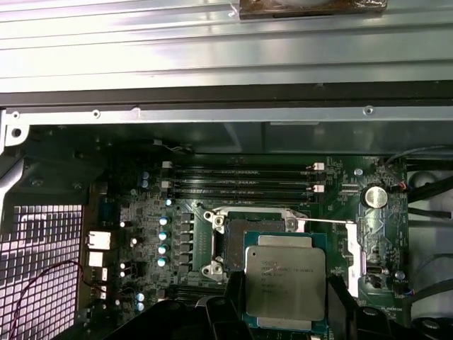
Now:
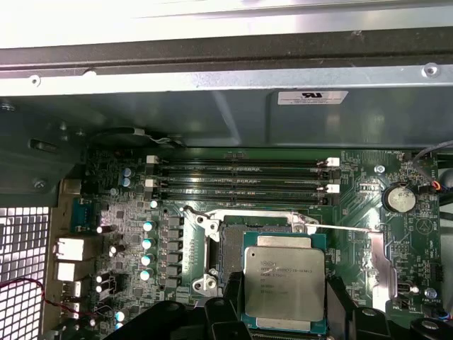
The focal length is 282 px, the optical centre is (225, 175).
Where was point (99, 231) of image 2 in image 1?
[122, 225]
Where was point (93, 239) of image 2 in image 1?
[117, 232]
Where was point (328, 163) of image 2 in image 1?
[315, 168]
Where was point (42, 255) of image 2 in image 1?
[77, 245]
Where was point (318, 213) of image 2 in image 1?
[307, 209]
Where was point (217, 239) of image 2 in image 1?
[222, 232]
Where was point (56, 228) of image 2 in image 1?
[87, 222]
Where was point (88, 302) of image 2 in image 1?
[113, 286]
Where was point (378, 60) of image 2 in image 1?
[334, 103]
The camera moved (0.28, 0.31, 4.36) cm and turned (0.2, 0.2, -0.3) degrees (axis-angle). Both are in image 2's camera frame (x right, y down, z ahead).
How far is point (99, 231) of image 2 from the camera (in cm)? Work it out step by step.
In image 1: (122, 225)
Lens distortion: small
Corrected for the turn = (122, 225) rotated by (-0.2, -0.2, 0.3) degrees = (121, 226)
Disparity in x = 121 - 99 = 22 px
Pixels from centre = 121 - 225 = -104 px
Depth = (focal length * move right - pixels from centre * move ahead) / disparity = (282 * 0.28 - (-104) * 4.36) / 22 = (78.96 - (-453.44)) / 22 = 532.4 / 22 = 24.2 cm
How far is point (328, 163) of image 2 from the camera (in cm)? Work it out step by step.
In image 1: (315, 168)
Lens distortion: small
Corrected for the turn = (315, 168) rotated by (-0.2, -0.2, 0.3) degrees = (314, 169)
Disparity in x = 314 - 328 = -14 px
Pixels from centre = 314 - 225 = 89 px
Depth = (focal length * move right - pixels from centre * move ahead) / disparity = (282 * 0.28 - 89 * 4.36) / (-14) = (78.96 - 388.04) / (-14) = -309.08 / (-14) = 22.1 cm
